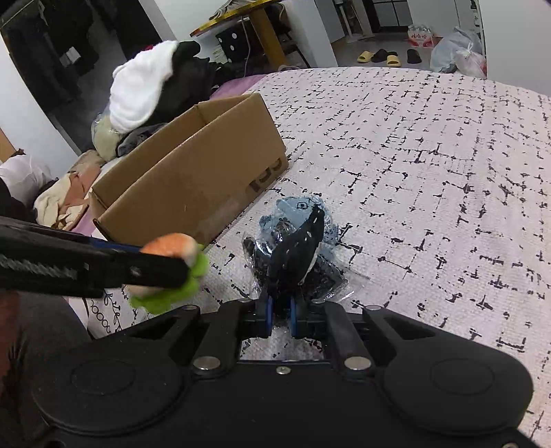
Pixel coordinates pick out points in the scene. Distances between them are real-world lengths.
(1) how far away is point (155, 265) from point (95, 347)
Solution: 7.9 centimetres
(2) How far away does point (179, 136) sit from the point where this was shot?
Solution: 32.7 centimetres
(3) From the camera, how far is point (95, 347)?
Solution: 5.1 centimetres
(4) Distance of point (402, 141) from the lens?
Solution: 25.8 centimetres
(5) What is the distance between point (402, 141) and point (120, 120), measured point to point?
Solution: 83.5 centimetres
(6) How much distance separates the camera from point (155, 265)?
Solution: 12.7 centimetres
